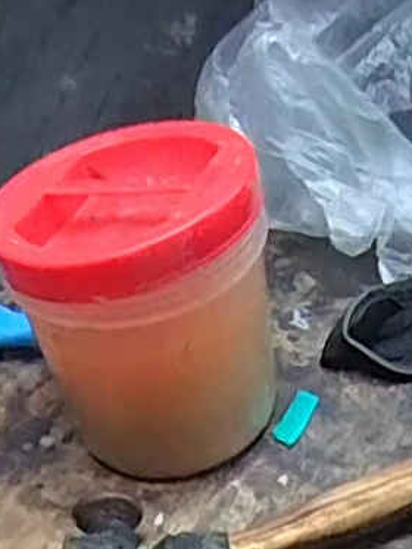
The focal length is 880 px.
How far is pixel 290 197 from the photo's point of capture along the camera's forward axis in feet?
1.817

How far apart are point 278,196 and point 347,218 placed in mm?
86

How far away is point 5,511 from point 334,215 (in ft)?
0.765

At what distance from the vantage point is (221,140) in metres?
0.415

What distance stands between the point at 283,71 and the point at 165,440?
0.208 m

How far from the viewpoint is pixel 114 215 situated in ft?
1.382

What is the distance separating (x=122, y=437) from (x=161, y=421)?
21 mm

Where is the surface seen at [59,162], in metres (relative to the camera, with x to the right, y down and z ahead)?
(-0.069, -0.052, 0.439)

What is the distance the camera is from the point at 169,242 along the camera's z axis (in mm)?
352

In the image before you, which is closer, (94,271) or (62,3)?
(94,271)

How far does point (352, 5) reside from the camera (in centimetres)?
69.3

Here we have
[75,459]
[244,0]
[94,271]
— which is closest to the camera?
[94,271]

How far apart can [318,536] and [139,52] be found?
1.525 feet

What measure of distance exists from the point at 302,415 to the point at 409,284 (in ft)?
0.348

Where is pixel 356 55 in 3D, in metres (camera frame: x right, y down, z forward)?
(0.114, -0.164, 0.679)

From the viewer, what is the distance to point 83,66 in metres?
0.699

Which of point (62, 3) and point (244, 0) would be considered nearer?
point (62, 3)

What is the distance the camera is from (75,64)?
2.277 feet

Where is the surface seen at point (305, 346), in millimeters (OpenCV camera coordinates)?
(57, 42, 507)

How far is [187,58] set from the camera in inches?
29.76

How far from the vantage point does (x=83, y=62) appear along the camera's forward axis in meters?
0.697

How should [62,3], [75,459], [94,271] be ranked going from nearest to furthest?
1. [94,271]
2. [75,459]
3. [62,3]
